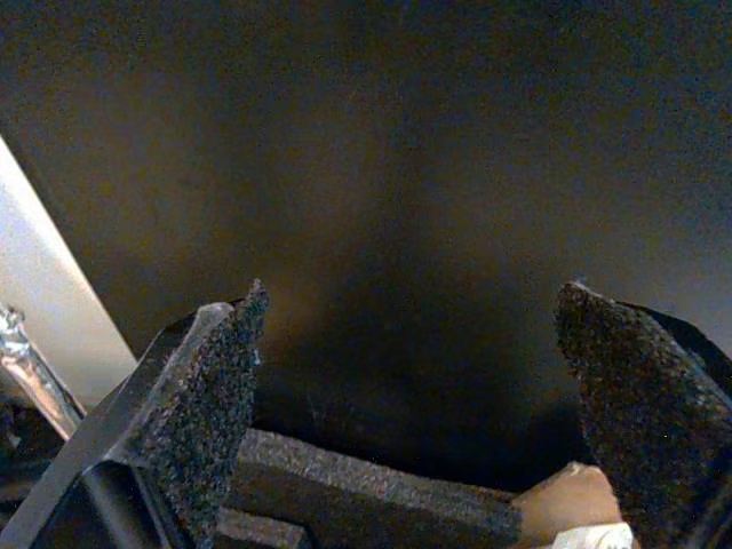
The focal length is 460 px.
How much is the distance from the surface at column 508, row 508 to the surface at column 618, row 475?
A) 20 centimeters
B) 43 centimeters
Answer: B)
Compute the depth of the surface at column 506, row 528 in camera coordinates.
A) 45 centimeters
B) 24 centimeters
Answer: A)
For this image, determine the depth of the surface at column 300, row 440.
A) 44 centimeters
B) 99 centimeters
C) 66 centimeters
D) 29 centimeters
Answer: A)
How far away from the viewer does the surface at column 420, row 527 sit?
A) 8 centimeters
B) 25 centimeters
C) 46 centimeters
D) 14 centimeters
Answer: C)
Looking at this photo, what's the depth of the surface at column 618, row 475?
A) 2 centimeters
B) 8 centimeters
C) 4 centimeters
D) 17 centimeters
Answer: B)
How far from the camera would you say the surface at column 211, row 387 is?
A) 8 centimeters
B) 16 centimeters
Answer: A)
